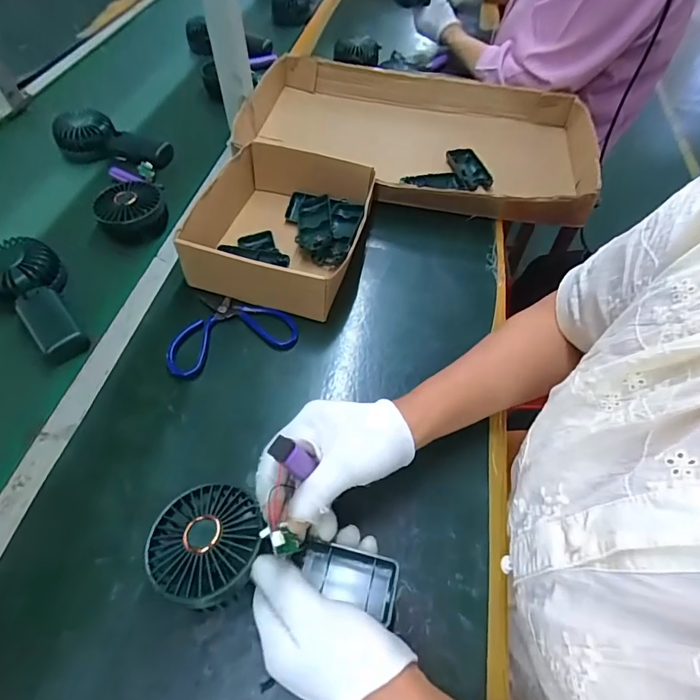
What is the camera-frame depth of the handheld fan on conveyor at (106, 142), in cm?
68.0
